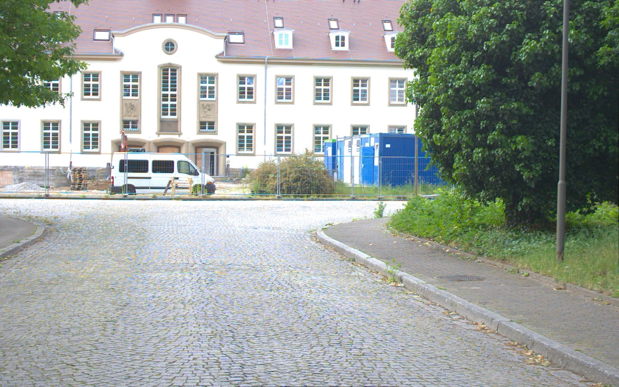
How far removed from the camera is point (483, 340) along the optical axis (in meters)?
10.7

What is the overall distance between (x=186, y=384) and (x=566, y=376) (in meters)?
3.29

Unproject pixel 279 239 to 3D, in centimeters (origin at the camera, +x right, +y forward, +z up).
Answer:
(-62, 2470, -110)

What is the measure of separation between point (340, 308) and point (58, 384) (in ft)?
16.2

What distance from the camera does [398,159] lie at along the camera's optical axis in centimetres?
5499

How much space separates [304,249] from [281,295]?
26.8ft

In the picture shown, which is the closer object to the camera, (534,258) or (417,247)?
(534,258)

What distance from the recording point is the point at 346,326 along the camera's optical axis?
35.7 ft

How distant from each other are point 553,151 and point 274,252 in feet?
18.0

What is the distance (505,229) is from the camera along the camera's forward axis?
68.7 feet

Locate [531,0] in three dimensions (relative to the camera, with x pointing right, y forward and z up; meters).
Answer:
(3.64, 17.95, 3.05)

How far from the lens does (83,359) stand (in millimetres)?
8976

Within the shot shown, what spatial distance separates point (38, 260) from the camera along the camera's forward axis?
18755 millimetres

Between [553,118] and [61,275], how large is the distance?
325 inches

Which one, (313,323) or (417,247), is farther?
(417,247)

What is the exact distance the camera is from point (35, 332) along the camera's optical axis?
10.7 m

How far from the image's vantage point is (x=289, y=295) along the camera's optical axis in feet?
44.9

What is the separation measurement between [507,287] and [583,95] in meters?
4.73

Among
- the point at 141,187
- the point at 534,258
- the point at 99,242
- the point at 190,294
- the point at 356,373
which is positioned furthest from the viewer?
the point at 141,187

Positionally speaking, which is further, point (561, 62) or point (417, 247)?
point (417, 247)

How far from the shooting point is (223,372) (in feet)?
27.6

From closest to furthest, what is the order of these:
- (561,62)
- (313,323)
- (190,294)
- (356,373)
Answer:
(356,373) < (313,323) < (190,294) < (561,62)

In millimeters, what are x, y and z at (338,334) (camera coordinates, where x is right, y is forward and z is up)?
(286, 10360, -1351)
